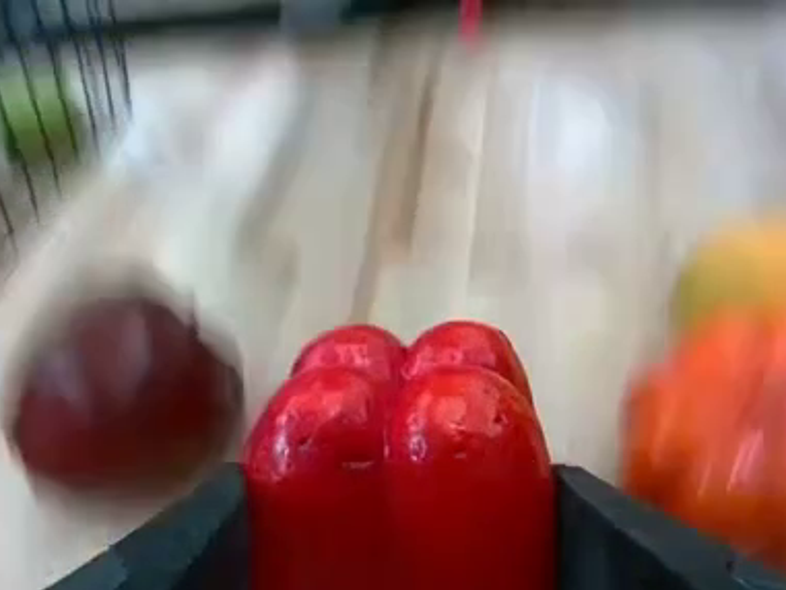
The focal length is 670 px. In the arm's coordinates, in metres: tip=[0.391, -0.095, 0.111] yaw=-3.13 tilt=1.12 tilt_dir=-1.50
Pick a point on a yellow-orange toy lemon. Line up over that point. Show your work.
Yellow-orange toy lemon: pixel (784, 260)
Spot straight below the gripper: (401, 493)
Error right in the image ≈ 0.132 m
Error up in the image ≈ 0.120 m
Image right, in the arm's axes = (cos(yaw), sin(yaw)) = (cos(-3.13), sin(-3.13)) = (-1.000, -0.012)
Image up, in the arm's axes = (-sin(yaw), cos(yaw)) = (0.012, -1.000)
Move = error right * image right + error up * image up = 0.132 * (-1.000, -0.012) + 0.120 * (0.012, -1.000) = (-0.131, -0.122) m
Target = tip + move = (0.391, -0.095) + (-0.131, -0.122) = (0.260, -0.217) m
Length of the move = sqrt((-0.131)^2 + (-0.122)^2) = 0.179 m
Lined up already (within 0.02 m)? 0.179 >= 0.02, so no
